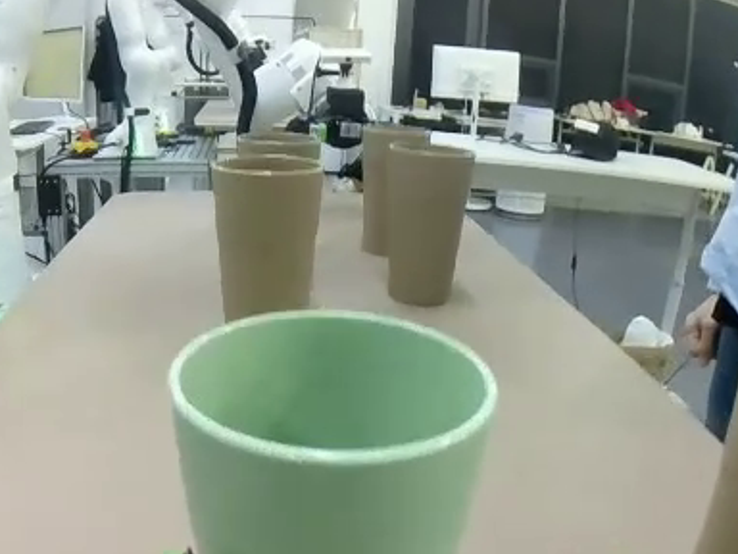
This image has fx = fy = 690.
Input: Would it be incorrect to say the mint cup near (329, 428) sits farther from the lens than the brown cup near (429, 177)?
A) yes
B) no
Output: A) yes
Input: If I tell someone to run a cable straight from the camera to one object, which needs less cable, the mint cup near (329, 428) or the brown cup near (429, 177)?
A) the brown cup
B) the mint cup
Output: B) the mint cup
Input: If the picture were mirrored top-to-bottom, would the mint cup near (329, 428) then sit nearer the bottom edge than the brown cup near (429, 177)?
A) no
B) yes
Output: A) no
